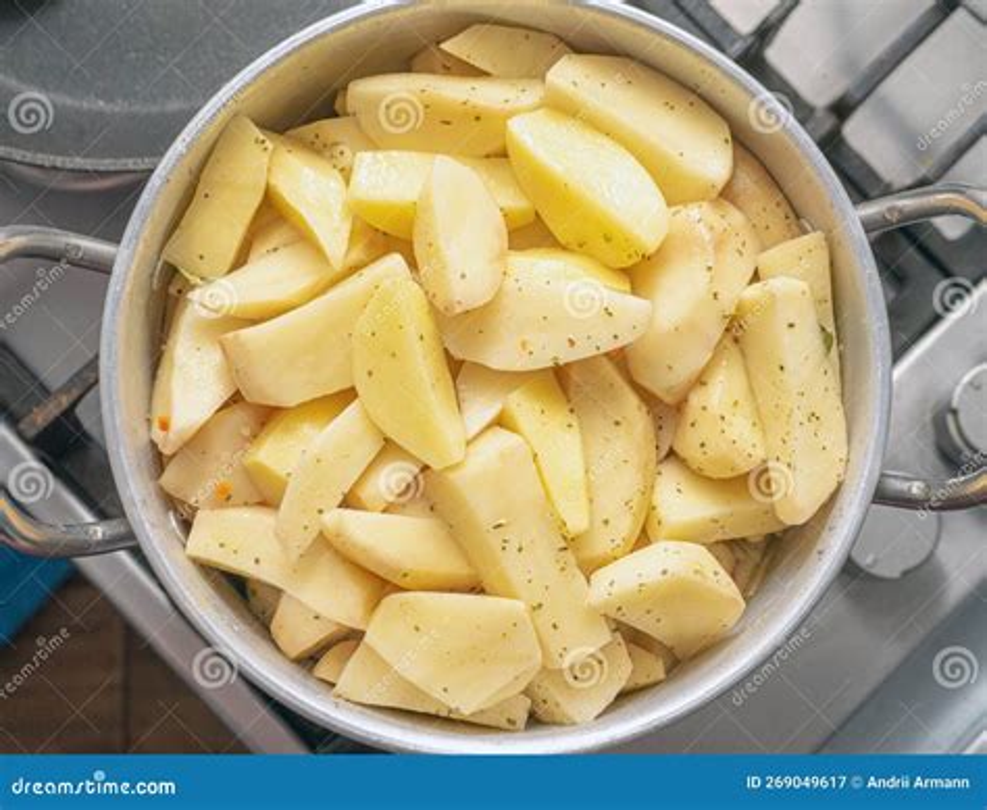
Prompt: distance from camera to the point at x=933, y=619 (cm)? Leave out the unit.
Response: 70.6

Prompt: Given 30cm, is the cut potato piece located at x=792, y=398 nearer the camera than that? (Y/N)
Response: N

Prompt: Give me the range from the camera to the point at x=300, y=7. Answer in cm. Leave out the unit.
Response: 69.1

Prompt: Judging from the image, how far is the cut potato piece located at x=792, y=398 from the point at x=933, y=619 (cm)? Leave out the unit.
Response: 15.0

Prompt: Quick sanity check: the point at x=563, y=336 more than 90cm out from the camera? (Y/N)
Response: N

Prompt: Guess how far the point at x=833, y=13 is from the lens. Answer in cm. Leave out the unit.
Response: 71.2

